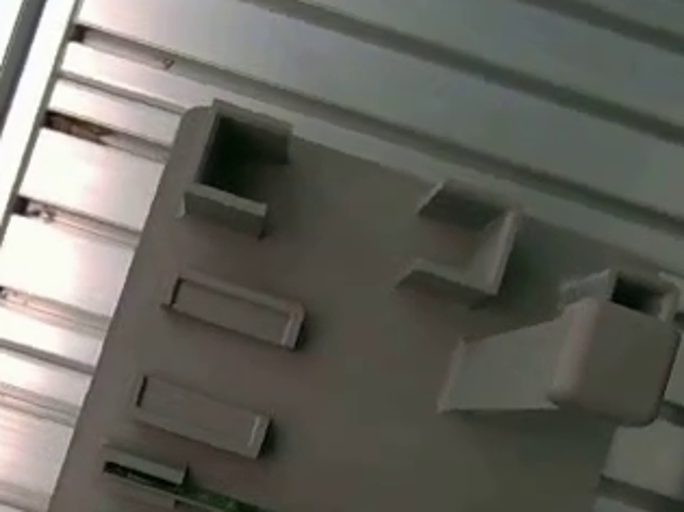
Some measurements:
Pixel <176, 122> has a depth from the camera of 377 millimeters.
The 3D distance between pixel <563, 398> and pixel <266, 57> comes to 218 millimeters.
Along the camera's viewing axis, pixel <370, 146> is 388 millimeters out.
